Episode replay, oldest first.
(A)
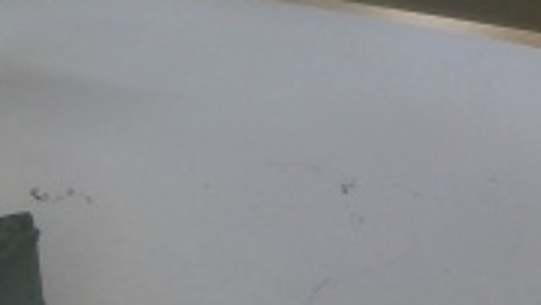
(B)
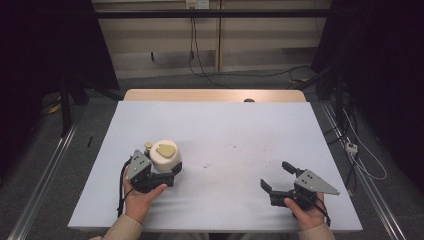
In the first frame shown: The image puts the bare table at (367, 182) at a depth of 281 millimeters.
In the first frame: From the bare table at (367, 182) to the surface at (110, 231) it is 108 millimeters.
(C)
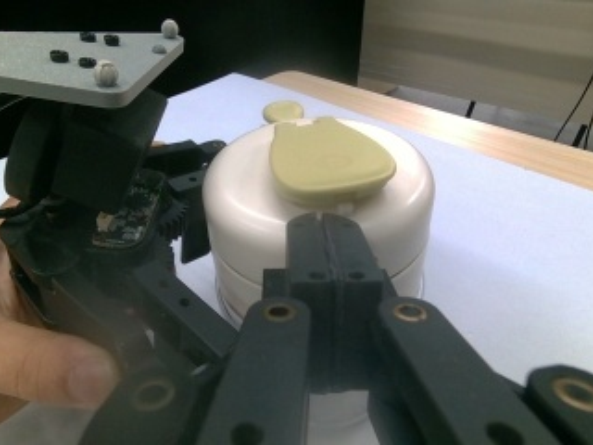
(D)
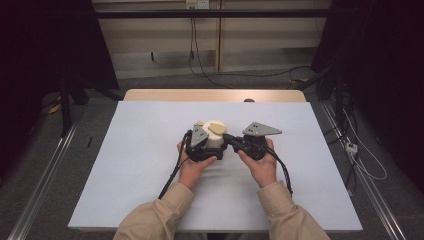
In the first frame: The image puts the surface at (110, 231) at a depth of 255 millimeters.
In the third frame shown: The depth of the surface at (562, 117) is 1263 millimeters.
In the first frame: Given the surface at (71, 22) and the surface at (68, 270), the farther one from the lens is the surface at (71, 22).
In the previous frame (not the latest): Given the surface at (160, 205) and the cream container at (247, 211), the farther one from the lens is the surface at (160, 205).
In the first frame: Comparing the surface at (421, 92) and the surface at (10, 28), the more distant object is the surface at (10, 28).
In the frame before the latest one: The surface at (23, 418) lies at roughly 192 millimeters from the camera.
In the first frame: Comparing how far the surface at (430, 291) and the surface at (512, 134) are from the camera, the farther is the surface at (512, 134).
